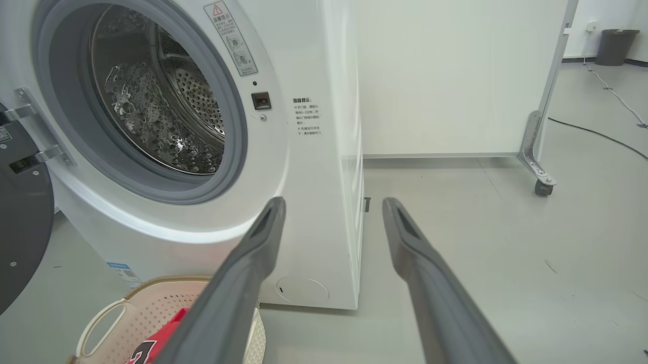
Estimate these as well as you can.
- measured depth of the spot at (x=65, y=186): 415 millimetres
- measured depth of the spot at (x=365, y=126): 870 millimetres
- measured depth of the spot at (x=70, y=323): 563 millimetres
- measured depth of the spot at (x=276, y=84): 275 millimetres
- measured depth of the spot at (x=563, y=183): 774 millimetres
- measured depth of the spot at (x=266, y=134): 314 millimetres
